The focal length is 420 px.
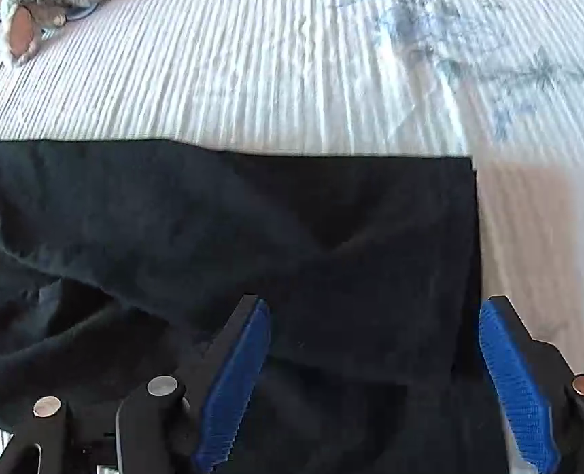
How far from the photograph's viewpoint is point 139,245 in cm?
22.7

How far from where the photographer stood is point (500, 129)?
9.01 inches

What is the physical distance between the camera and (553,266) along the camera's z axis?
189 millimetres

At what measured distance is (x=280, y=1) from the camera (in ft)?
1.05

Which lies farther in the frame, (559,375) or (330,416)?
(330,416)

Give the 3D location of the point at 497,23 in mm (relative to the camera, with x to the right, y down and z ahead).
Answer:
(156, -168, 268)

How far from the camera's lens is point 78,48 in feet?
1.16

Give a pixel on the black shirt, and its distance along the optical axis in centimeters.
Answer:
(238, 223), 21.8 centimeters

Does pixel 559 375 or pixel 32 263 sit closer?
pixel 559 375

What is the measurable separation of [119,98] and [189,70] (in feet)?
0.20

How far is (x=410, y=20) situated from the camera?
0.929 feet

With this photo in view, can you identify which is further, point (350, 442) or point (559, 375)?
point (350, 442)

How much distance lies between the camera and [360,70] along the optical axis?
26.9 centimetres

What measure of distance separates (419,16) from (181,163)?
212mm

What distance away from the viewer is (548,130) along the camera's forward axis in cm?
22.2

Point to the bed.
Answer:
(374,19)

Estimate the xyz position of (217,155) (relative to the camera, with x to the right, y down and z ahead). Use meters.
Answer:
(-0.045, -0.048, 0.246)

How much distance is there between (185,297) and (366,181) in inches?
4.39

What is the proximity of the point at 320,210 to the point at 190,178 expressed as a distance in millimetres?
80
